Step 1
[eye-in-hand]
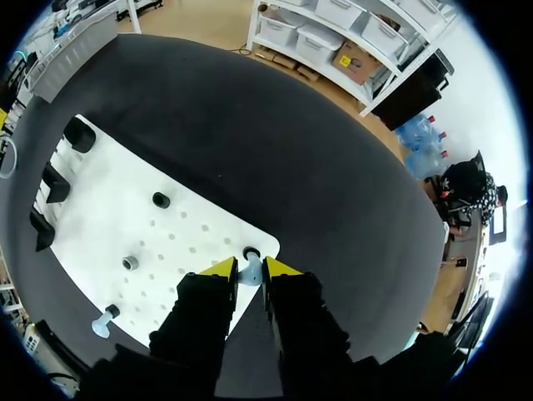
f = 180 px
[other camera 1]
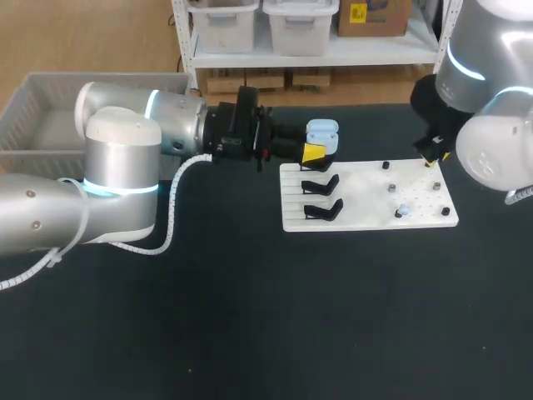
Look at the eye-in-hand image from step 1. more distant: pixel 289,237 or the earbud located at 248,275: pixel 289,237
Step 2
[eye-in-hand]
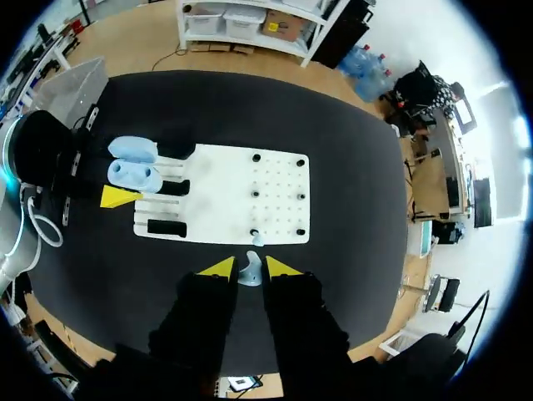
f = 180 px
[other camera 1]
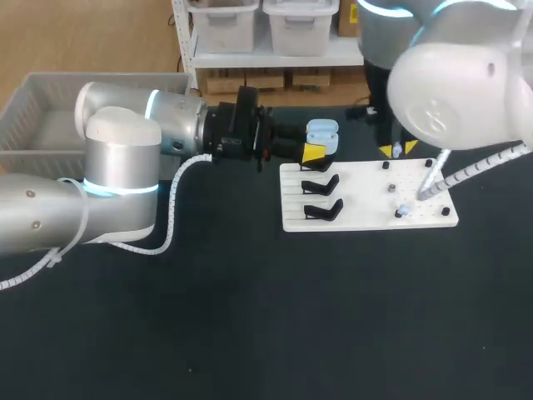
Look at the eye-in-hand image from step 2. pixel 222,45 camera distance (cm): 112
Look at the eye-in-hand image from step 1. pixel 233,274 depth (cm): 9
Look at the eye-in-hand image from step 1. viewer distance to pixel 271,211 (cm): 15
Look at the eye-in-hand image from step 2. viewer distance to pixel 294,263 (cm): 29
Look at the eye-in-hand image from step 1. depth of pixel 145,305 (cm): 11
